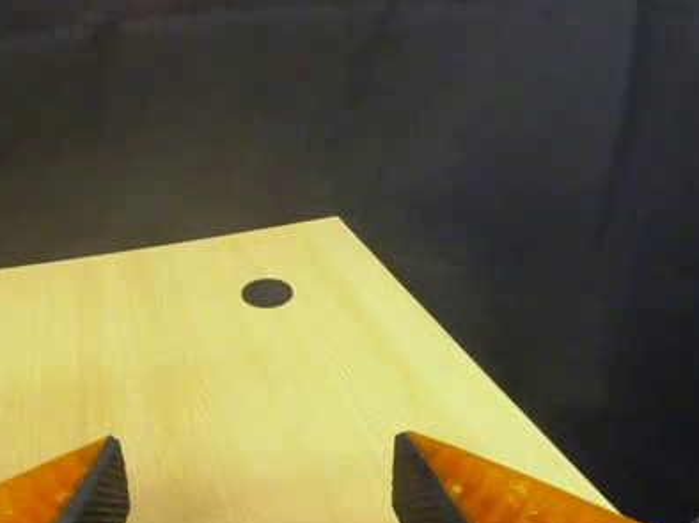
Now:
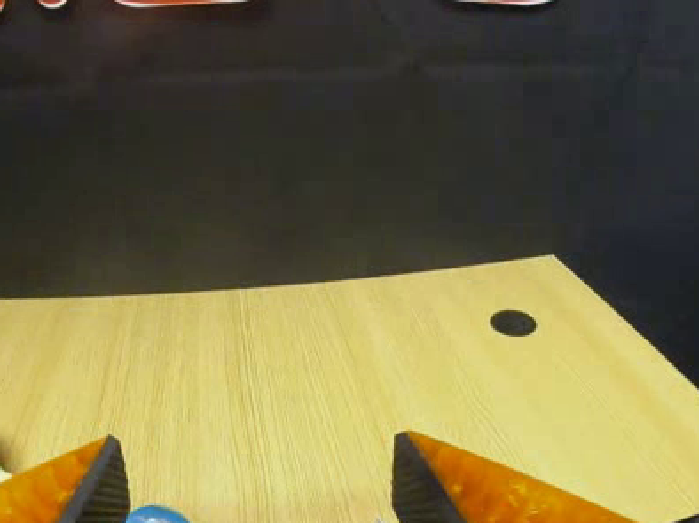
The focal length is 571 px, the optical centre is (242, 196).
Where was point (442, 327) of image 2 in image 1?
[186, 300]
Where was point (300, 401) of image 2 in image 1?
[9, 383]
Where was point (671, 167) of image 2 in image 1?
[460, 112]
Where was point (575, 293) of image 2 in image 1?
[348, 257]
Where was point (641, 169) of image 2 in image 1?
[419, 116]
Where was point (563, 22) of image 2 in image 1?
out of view
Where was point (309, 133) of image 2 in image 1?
[9, 106]
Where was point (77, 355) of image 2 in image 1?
out of view
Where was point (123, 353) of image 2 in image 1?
out of view
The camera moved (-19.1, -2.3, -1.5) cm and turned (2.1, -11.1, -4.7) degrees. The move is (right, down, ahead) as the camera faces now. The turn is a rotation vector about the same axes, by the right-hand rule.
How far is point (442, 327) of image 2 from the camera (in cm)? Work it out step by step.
Match in image 1: (186, 300)
Lens distortion: too large to triangulate
Depth by eye ≈ 59.7 cm
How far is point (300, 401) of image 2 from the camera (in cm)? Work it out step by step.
Match in image 1: (9, 383)
Lens distortion: too large to triangulate
Depth by eye ≈ 50.9 cm
